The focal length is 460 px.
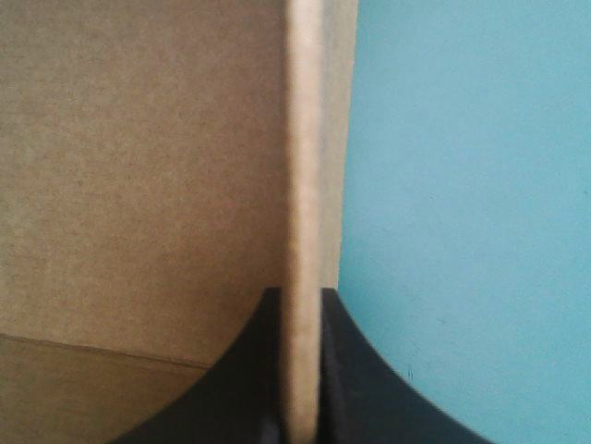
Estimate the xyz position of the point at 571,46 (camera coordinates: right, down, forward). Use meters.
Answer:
(0.179, -0.099, 0.298)

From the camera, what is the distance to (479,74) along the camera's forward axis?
0.301 meters

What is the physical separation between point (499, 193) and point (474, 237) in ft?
0.105

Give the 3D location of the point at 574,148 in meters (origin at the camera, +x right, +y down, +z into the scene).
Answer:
(0.177, -0.033, 0.291)

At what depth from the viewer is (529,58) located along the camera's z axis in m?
0.299

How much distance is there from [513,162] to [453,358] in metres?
0.128

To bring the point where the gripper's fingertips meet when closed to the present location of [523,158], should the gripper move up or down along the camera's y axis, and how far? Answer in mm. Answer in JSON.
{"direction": "up", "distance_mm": 59}

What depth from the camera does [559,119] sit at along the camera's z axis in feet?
0.963

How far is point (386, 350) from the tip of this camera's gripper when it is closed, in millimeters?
181

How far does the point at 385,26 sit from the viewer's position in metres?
0.310

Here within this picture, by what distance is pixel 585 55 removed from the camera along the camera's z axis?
297mm

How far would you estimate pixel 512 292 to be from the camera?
283mm

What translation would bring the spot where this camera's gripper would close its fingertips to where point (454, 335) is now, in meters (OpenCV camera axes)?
(0.097, 0.050, 0.160)

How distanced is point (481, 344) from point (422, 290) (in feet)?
0.152

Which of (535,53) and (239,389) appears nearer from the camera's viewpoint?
(239,389)

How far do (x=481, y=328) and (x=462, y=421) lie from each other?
5.6cm

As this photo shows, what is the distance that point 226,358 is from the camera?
0.276 ft

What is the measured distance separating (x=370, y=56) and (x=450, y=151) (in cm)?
8.2

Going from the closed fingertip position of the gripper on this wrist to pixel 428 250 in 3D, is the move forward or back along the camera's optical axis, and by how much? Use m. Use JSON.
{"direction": "forward", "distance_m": 0.167}

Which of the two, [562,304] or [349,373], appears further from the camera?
[562,304]

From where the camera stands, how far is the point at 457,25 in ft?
1.002

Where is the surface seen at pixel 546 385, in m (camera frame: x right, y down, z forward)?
(0.150, 0.110, 0.274)

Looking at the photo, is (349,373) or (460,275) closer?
(349,373)

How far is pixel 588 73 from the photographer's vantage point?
295 millimetres

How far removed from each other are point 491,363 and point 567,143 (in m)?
0.145
